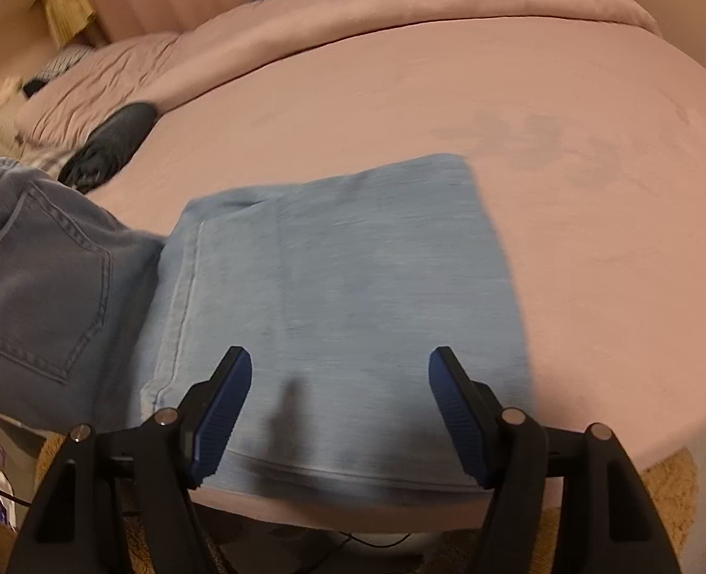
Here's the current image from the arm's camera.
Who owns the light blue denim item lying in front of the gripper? The photo can't show who owns it.
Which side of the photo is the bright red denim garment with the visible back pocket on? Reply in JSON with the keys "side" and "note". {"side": "left", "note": "The denim garment with the visible pocket is blue-grey, not bright red."}
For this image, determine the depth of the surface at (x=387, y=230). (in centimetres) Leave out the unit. 18.1
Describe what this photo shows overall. A folded piece of light blue denim lies on a pink, bed-like surface, with darker denim showing a pocket beside it on the left. Two black gripper fingers with blue pads reach in from the bottom of the view. A rolled dark cloth and some pink bedding can be seen farther back.
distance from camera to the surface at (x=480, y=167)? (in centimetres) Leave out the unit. 19.6
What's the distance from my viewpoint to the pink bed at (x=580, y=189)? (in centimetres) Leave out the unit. 16.3
